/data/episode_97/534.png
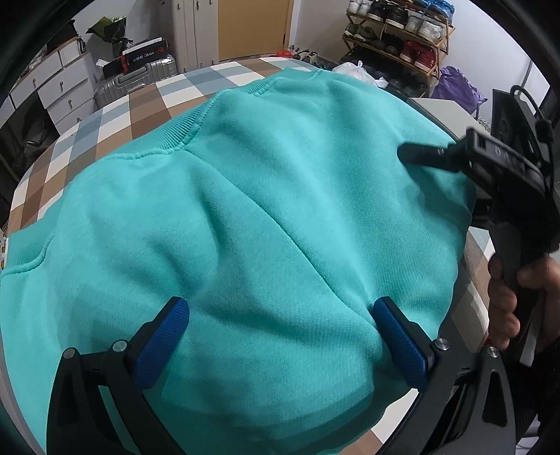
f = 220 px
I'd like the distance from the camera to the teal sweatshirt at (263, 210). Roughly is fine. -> It's about 12 cm away.
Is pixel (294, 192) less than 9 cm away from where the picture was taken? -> Nope
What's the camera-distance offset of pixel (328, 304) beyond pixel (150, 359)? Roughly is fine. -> My estimate is 3 cm.
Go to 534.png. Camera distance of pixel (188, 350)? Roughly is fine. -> Roughly 10 cm.
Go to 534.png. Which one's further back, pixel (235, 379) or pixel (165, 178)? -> Pixel (165, 178) is further away.
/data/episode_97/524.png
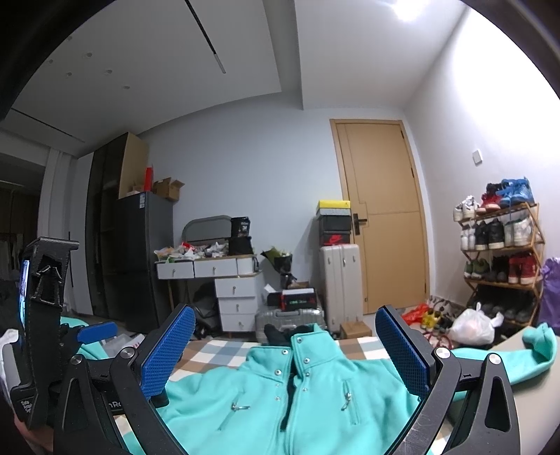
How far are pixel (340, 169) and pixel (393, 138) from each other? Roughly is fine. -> Roughly 77 cm in a straight line.
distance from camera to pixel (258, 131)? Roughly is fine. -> Pixel (258, 131) sits about 207 cm away.
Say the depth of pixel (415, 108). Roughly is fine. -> Close to 167 cm.
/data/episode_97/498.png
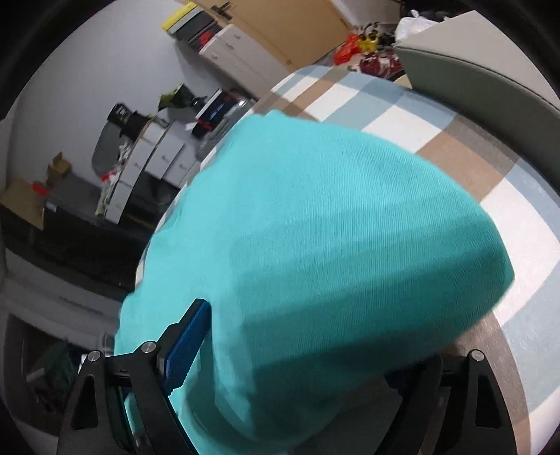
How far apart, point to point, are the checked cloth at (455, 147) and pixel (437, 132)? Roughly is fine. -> It's about 2 cm.
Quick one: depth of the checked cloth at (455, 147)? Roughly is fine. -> Roughly 10 cm from the viewpoint.
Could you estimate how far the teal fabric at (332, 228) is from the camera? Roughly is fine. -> Somewhere near 8 cm.
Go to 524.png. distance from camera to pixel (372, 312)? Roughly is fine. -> The depth is 192 cm.
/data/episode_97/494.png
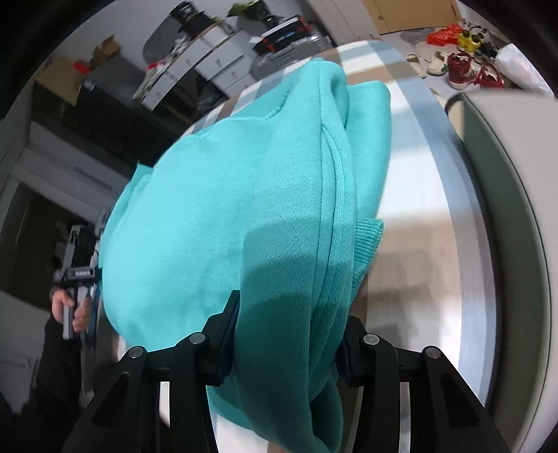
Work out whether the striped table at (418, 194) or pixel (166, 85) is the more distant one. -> Pixel (166, 85) is deeper.
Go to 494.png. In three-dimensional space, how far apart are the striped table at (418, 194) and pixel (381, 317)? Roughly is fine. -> Around 9 cm.
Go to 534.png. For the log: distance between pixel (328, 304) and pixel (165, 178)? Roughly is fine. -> It's about 14 cm.
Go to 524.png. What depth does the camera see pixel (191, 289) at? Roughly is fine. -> About 193 cm from the camera.
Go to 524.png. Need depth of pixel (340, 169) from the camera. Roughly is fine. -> Approximately 199 cm.
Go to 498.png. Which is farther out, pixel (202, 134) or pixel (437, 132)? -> Pixel (202, 134) is the more distant one.
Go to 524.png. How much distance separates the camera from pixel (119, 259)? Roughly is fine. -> Its depth is about 169 cm.
